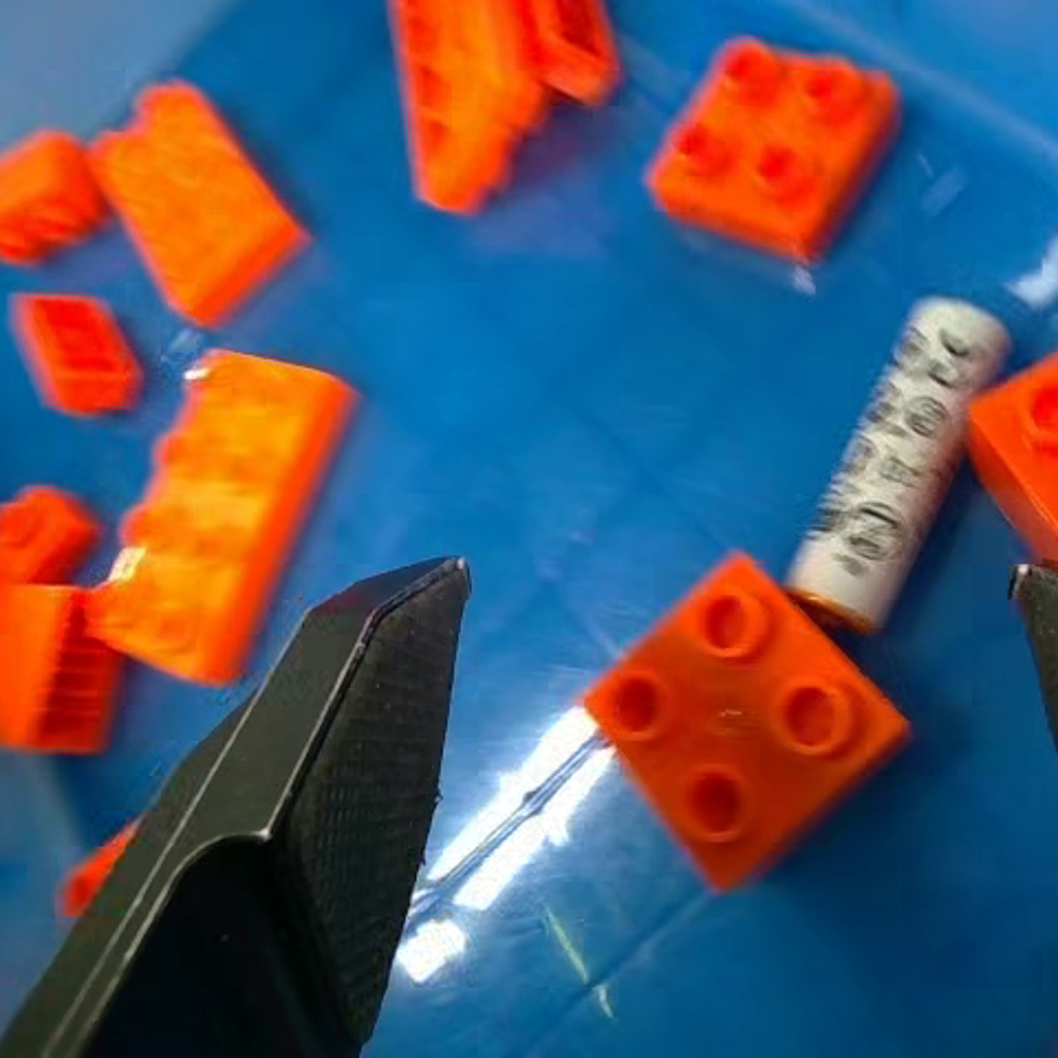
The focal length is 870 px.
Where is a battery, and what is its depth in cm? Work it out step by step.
Position in the image: (900, 457)
Edges: (828, 615), (972, 308)
Size in pixels = sqrt((972 - 828)^2 + (615 - 308)^2) = 339 px
True size ≈ 5.0 cm
Distance from the camera = focal length * true size / size in pixels = 870 * 5.0 / 339 = 12.8 cm
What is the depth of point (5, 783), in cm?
17.4
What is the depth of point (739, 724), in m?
0.11
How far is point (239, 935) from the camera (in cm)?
6.0
